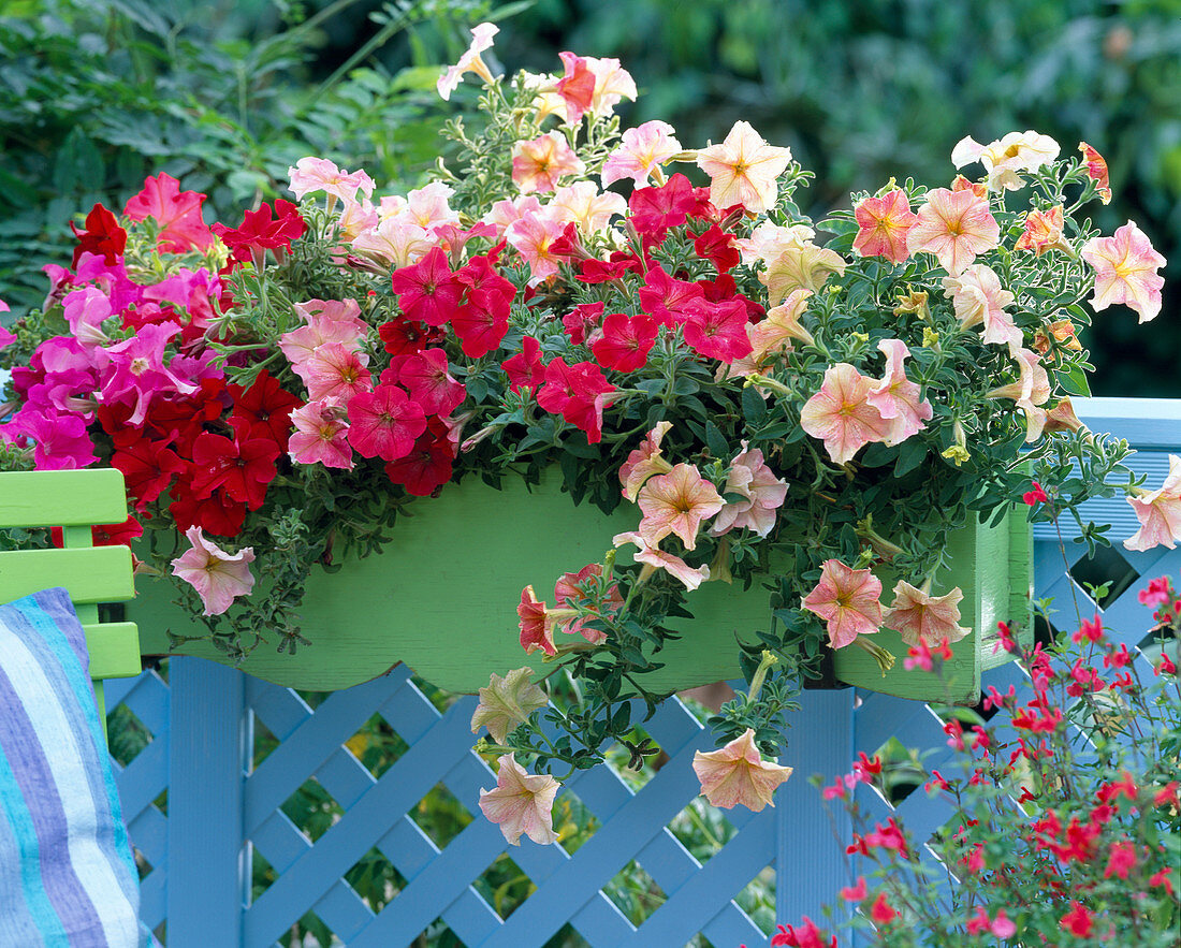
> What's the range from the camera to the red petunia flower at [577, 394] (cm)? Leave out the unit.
121
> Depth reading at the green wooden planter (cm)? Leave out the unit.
137
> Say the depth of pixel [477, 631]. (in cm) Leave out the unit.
139
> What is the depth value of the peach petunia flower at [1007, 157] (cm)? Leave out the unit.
131
